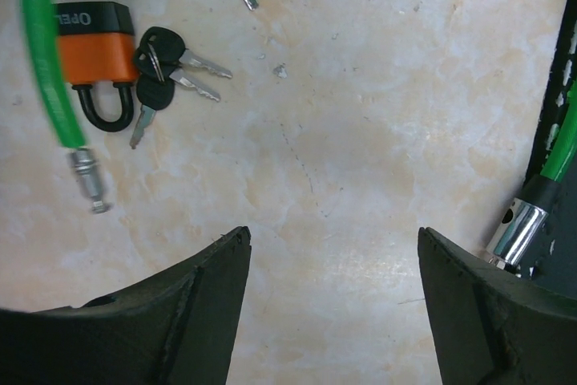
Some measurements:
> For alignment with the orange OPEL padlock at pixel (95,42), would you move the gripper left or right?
Left
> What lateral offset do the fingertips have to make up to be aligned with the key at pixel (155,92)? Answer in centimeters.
11.3 cm to the left
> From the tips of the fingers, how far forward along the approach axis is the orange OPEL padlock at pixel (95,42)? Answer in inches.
4.3 in
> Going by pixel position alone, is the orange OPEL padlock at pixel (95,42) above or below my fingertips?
Above
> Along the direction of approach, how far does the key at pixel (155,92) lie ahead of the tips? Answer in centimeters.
10.6 cm
